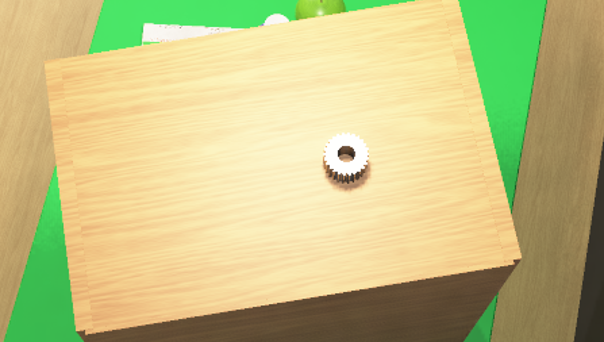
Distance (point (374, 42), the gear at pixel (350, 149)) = 10 cm
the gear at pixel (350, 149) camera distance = 97 cm
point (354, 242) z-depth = 96 cm
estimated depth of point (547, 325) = 220 cm
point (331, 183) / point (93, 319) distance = 22 cm
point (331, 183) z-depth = 97 cm
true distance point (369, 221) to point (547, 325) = 132 cm
